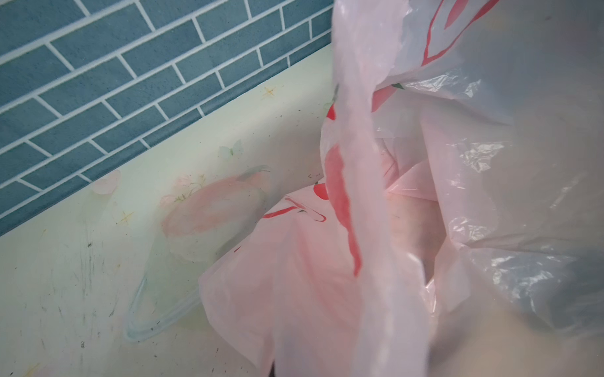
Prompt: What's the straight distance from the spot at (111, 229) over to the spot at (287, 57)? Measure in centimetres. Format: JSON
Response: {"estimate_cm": 45.1}

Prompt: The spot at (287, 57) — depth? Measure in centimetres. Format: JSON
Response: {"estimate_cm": 50.2}

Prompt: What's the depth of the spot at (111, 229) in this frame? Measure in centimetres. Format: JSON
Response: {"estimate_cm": 33.1}

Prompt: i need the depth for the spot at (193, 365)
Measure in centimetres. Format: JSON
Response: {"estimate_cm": 22.8}

